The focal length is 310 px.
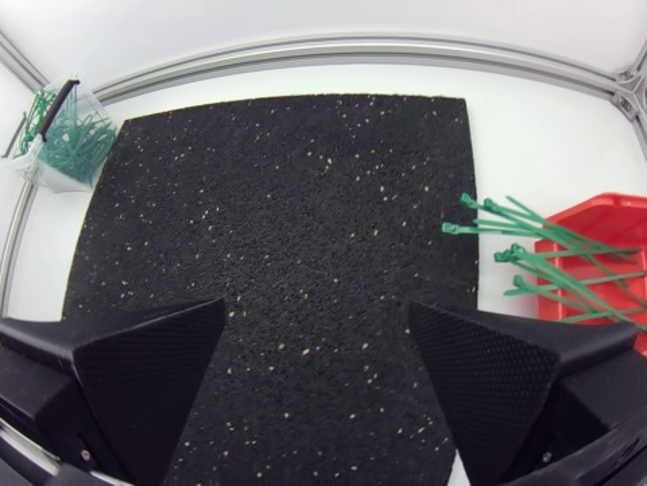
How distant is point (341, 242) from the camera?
0.321 metres

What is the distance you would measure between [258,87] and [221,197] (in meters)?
0.206

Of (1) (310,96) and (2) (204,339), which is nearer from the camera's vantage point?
(2) (204,339)

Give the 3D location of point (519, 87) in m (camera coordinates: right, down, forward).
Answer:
(0.302, -0.234, 0.354)

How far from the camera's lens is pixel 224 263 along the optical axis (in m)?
0.340

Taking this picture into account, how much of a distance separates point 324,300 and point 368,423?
0.440 ft

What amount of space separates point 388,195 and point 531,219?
0.155 meters

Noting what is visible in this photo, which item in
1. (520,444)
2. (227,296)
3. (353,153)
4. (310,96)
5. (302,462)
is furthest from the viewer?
(310,96)

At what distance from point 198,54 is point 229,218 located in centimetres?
35.2

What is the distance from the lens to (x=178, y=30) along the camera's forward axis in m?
0.411

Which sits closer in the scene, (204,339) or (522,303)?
(204,339)

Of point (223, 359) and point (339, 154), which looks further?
point (339, 154)

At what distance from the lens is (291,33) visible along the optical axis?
416mm

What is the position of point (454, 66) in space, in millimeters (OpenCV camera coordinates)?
(203, -266, 381)

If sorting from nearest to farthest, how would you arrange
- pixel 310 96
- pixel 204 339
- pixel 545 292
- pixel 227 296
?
pixel 204 339, pixel 545 292, pixel 227 296, pixel 310 96

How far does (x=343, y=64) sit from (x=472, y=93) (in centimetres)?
20.4

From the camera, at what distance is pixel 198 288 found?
33.8 centimetres

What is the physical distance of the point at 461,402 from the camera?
7.2cm

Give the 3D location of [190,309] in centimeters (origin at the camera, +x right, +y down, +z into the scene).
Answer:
(-3.8, 2.0, 8.1)

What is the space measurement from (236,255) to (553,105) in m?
0.500

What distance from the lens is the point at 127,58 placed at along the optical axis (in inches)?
18.44

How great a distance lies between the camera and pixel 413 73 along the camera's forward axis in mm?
392

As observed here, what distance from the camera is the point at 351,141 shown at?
1.171 feet
